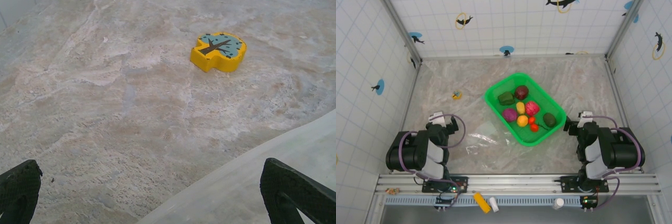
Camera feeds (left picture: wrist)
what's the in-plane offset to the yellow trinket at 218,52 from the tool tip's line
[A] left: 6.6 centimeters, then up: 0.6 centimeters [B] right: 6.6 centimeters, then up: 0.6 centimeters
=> [B] right: 6.6 centimeters, then up: 0.6 centimeters
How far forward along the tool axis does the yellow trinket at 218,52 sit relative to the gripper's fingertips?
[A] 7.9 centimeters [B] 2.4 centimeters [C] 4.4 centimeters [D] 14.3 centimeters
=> [D] 14.3 centimeters
